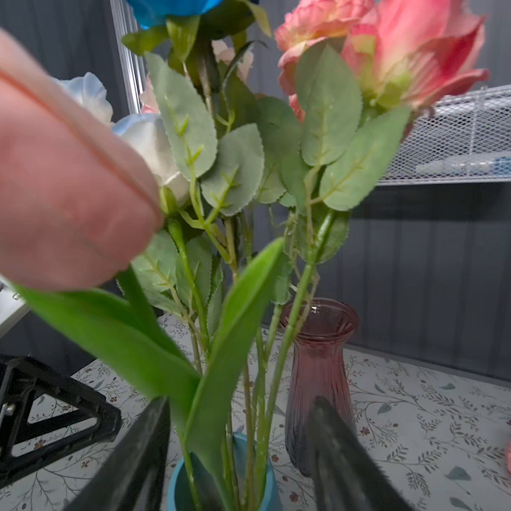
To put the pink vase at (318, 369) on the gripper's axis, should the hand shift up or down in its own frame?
Down.
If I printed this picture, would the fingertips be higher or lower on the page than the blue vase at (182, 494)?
Higher.
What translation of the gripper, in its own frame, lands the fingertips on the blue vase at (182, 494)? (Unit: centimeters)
Left: 4 cm / down: 15 cm / forward: 5 cm.
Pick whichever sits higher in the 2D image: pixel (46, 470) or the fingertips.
The fingertips.
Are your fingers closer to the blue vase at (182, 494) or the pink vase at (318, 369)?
The blue vase.
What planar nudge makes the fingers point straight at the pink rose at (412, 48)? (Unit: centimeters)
Right: 9 cm / up: 11 cm.
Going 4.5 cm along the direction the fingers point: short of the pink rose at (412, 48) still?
Yes.
